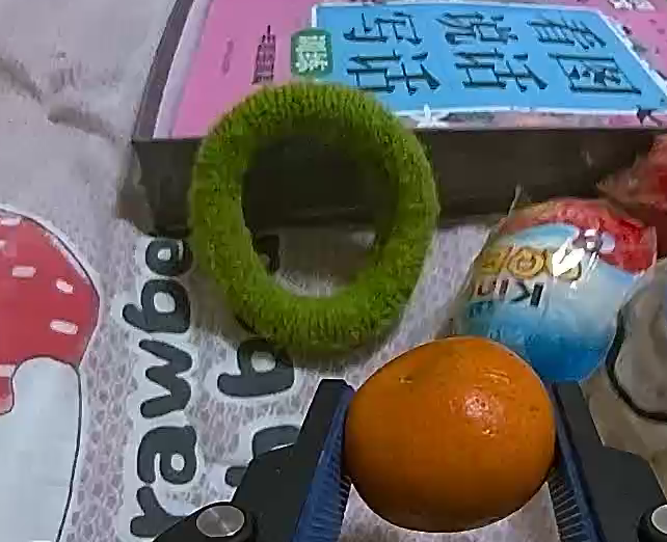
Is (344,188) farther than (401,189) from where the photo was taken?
Yes

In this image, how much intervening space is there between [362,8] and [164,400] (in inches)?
9.64

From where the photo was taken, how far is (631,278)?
151mm

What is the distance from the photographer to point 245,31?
0.312 meters

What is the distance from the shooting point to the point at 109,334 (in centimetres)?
18.8

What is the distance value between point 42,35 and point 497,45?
0.799ft

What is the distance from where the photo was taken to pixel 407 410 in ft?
0.329

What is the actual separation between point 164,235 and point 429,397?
14.0cm

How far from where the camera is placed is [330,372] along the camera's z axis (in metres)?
0.187

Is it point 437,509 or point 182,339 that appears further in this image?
point 182,339

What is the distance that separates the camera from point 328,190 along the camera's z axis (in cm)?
20.5

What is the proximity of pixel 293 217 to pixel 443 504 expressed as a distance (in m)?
0.133

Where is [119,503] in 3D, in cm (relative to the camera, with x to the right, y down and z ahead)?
(-5.8, 6.1, 15.6)

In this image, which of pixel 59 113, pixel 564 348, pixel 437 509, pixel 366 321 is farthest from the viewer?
pixel 59 113

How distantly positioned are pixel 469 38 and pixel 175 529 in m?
0.284

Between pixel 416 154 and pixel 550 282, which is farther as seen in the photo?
pixel 416 154

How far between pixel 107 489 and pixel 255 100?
115 millimetres

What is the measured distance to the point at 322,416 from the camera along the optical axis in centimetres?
10.6

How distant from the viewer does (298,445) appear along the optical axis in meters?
0.098

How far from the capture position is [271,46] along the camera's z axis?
0.301m

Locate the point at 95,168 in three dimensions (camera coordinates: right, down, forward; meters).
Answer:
(-0.096, -0.039, 0.240)

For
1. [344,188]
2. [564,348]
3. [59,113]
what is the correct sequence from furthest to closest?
1. [59,113]
2. [344,188]
3. [564,348]

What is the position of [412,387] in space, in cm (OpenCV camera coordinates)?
(1.3, 1.9, 10.3)
